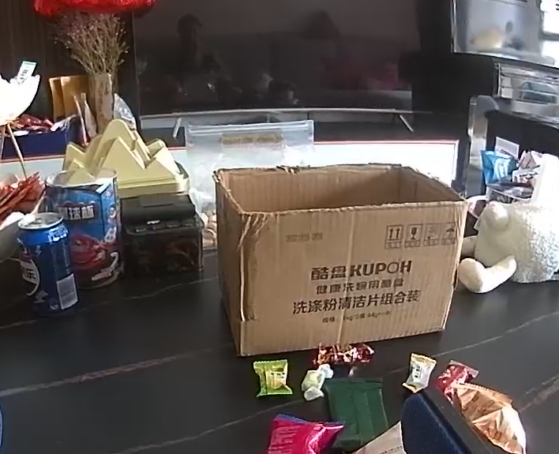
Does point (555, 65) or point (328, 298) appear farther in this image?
point (555, 65)

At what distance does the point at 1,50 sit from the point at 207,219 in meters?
1.556

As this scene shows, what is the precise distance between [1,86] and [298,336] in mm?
500

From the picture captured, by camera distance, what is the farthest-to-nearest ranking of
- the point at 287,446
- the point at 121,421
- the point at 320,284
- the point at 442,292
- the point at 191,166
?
1. the point at 191,166
2. the point at 442,292
3. the point at 320,284
4. the point at 121,421
5. the point at 287,446

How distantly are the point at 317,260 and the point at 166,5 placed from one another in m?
1.592

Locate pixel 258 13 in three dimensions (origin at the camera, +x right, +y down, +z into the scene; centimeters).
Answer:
(-5.9, -83.3, 177.2)

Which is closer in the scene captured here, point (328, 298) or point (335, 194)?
point (328, 298)

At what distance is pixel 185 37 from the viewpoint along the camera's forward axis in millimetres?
1749

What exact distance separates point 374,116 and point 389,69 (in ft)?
0.701

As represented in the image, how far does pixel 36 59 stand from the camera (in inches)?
67.95

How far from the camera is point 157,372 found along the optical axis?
1.442ft

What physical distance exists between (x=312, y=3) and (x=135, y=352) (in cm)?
170.0

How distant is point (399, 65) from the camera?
1962 mm

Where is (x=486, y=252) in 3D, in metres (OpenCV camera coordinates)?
(0.304, 0.033, 0.663)

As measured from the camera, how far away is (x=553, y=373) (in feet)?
1.443

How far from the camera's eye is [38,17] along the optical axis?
1.672 m

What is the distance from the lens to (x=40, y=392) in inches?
15.39

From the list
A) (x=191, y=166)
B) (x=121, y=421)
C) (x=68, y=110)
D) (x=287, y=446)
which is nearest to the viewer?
(x=287, y=446)

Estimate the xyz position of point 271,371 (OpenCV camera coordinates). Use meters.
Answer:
(-0.005, 0.132, 0.432)

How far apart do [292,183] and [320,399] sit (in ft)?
0.824

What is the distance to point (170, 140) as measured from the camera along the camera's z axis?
169.5cm

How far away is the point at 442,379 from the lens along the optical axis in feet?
1.339

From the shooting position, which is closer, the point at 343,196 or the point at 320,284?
the point at 320,284
